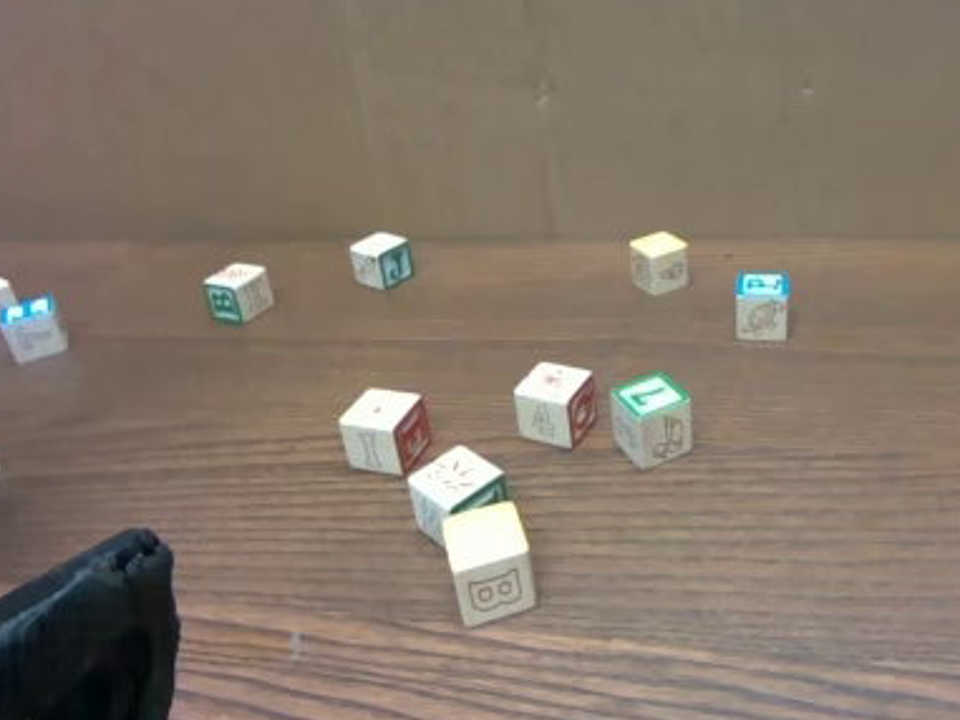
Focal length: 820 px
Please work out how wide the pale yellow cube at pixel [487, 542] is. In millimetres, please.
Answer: about 30 millimetres
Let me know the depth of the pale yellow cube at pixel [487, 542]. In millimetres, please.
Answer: about 313 millimetres
